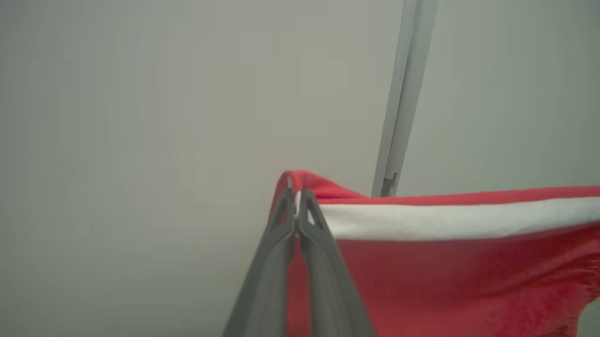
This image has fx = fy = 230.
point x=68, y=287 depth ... 37.7 centimetres.
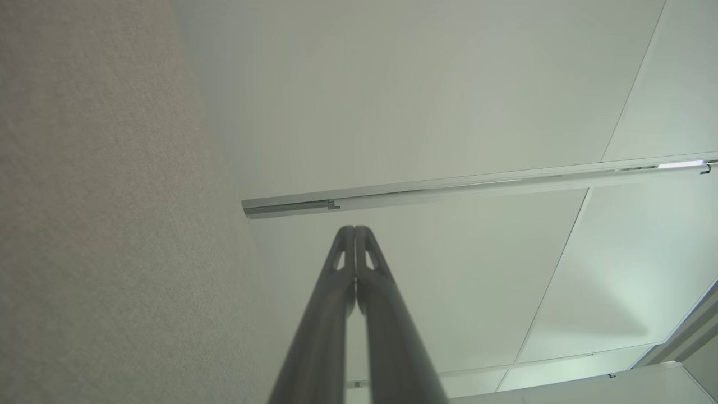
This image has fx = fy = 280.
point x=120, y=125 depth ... 17.8 centimetres.
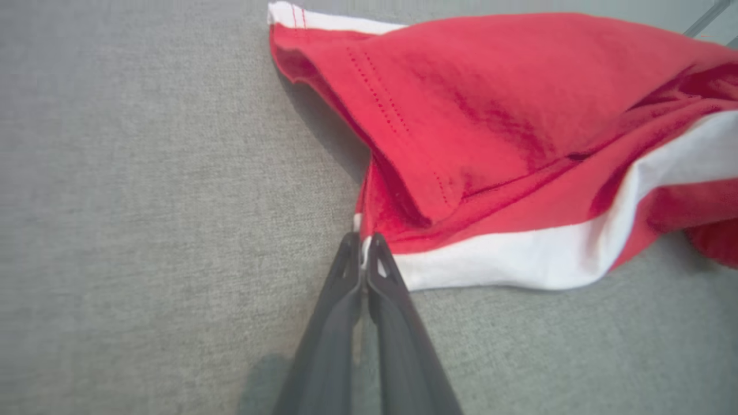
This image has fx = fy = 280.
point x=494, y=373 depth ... 10.6 centimetres.
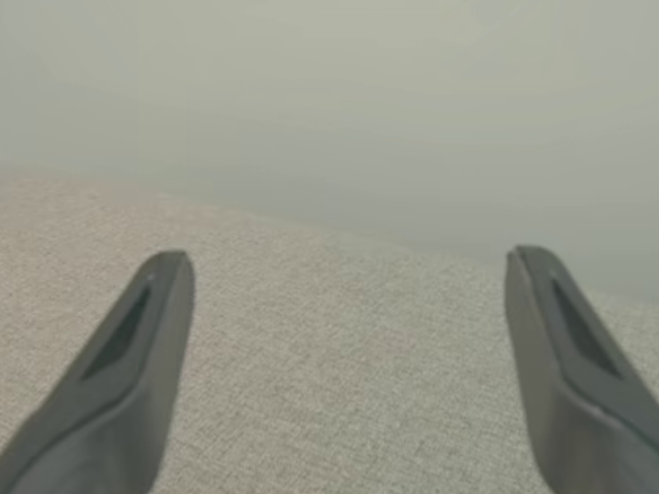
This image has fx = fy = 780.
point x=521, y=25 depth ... 61.1 centimetres.
